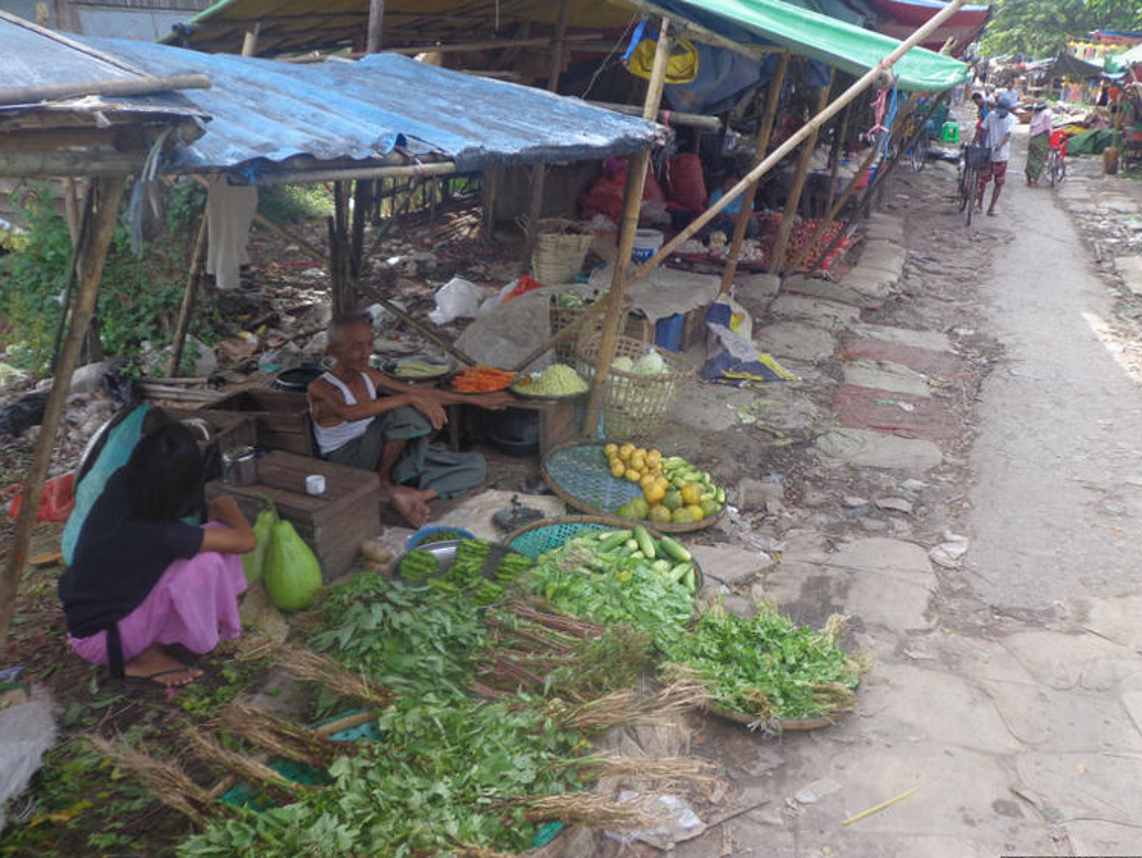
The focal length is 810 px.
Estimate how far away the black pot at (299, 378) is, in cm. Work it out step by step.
Edges: (274, 387), (325, 371)
Physical size ≈ 33.6 cm
Size in pixels = √((325 - 274)² + (387 - 371)²) = 53 px
Distance = focal length × physical size / size in pixels = 810 × 33.6 / 53 = 513.5 cm
